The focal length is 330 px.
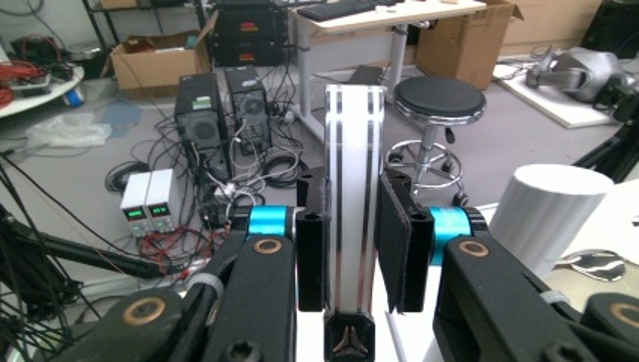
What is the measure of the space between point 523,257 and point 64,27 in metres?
2.961

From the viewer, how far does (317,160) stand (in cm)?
158.6

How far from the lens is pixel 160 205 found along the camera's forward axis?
1.177m

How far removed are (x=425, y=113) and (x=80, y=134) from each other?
185.0 cm

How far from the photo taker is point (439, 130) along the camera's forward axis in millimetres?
1650

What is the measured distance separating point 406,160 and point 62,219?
1.484 meters

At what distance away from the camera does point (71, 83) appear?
2.031 m

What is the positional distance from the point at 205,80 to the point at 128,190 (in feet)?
1.994

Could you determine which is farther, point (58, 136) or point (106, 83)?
point (106, 83)

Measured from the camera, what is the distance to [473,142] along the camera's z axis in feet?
5.704

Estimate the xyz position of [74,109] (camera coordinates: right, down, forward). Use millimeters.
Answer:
(-1556, -454, 2058)

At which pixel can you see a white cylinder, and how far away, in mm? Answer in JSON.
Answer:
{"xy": [555, 207], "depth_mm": 80}

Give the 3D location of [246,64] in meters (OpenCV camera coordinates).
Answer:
(-0.554, -0.881, 2.463)

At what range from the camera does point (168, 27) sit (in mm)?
2414

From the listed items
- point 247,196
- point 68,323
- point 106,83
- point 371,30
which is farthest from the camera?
point 106,83

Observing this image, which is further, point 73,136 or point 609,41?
point 609,41

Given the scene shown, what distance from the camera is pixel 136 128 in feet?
6.177

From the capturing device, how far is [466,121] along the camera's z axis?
1.048 meters
